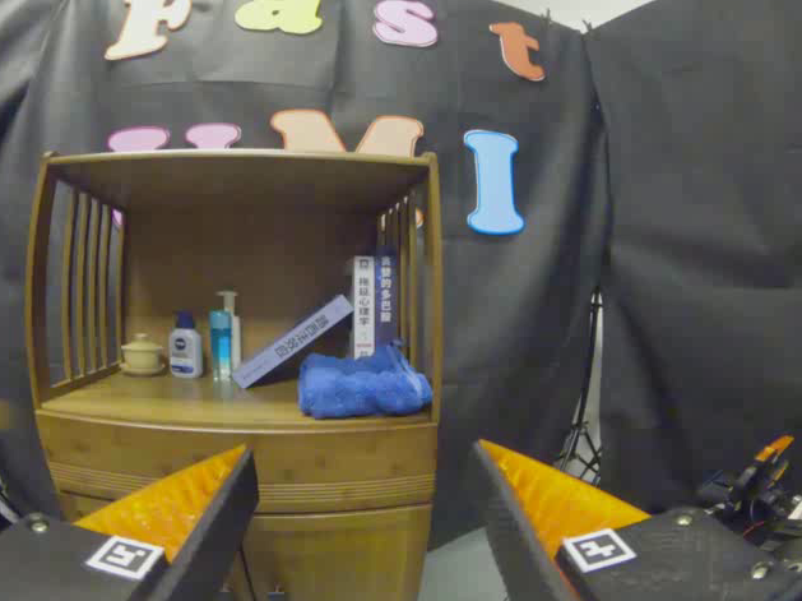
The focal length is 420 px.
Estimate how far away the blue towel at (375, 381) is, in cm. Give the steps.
Actual span ~ 16.0 cm
Edge pixels: (299, 385), (426, 379)
Span in the image = sqrt((426 - 299)**2 + (385 - 379)**2) = 127 px
Depth = focal length * actual span / span in the image = 420 * 16.0 / 127 = 52.9 cm
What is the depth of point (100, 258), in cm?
65.4
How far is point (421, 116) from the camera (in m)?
0.928
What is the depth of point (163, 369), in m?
0.756
